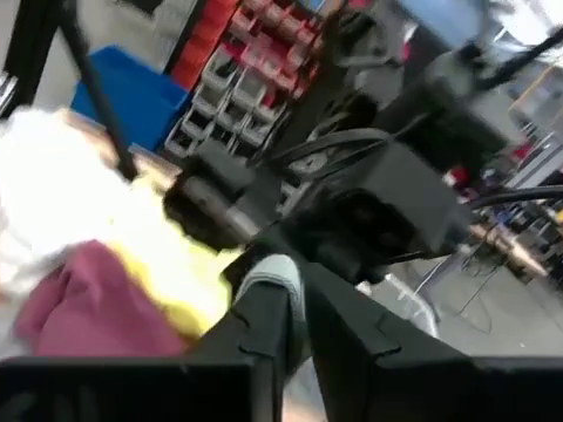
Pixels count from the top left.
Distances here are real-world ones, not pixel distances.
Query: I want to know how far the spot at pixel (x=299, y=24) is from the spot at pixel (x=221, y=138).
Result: Roughly 0.7 meters.
